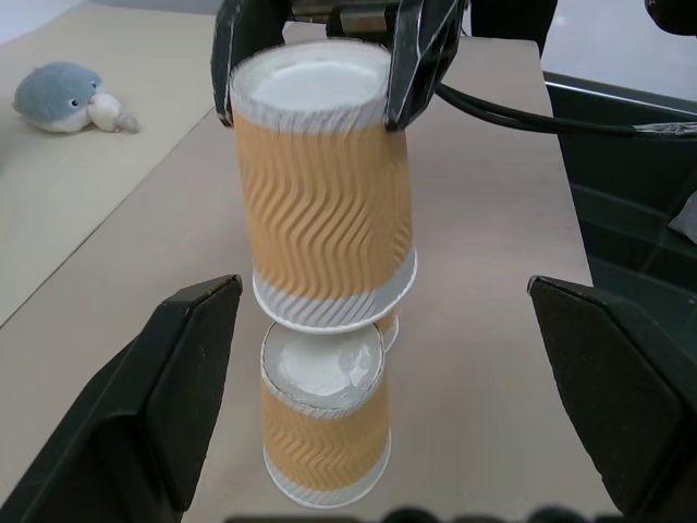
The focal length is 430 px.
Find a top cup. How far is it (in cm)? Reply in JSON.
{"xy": [328, 191], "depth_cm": 11.9}
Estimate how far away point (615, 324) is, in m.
0.072
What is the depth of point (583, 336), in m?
0.081
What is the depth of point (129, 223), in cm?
36.0
